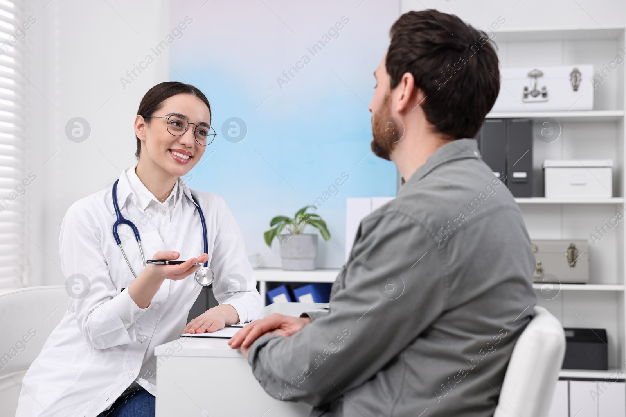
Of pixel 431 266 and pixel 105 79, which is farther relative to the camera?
pixel 105 79

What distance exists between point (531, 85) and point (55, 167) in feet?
9.26

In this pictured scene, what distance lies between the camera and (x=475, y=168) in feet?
2.78

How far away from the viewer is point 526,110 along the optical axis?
250 cm

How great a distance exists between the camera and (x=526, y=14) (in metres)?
2.71

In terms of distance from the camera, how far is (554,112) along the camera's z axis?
248cm

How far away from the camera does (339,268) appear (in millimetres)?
2723

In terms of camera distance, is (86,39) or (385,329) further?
(86,39)

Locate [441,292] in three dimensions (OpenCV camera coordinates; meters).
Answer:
(0.20, 0.13, 0.73)

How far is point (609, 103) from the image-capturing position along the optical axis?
2.64 meters

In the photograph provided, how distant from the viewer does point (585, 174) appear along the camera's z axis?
96.4 inches

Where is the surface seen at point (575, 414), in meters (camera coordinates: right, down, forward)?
(1.28, 1.01, 2.32)

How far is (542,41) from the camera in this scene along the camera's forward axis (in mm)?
2697

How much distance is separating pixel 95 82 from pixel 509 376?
300 centimetres

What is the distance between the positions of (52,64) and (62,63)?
58mm

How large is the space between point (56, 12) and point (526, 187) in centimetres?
299

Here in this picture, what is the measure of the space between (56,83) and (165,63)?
2.28 feet

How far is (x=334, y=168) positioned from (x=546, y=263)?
1260 millimetres

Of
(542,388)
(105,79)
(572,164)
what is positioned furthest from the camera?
(105,79)

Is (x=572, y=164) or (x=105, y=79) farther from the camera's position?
(x=105, y=79)

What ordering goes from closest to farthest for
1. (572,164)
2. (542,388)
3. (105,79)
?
(542,388)
(572,164)
(105,79)

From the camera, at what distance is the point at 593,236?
264 cm

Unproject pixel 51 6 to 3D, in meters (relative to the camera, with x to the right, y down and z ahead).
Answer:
(-1.64, -1.27, 2.96)
